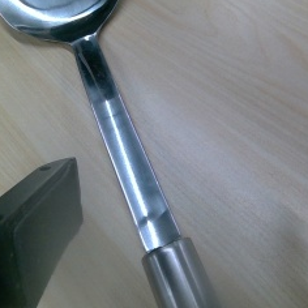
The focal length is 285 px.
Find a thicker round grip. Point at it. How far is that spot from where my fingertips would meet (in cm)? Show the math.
Where the fingertips would meet: at (203, 167), depth: about 11.2 cm
Thicker round grip: at (179, 274), depth: about 12.0 cm
Forward = object depth - fingertip depth = 12.0 - 11.2 = 0.8 cm
Right of the fingertips: about -0.9 cm
Down from the fingertips: about 4.6 cm
Distance = sqrt(forward^2 + right^2 + down^2) = sqrt(0.8^2 + (-0.9)^2 + 4.6^2) = 4.8 cm
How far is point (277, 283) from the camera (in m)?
0.12
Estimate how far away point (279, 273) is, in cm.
12.0
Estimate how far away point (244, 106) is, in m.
0.15
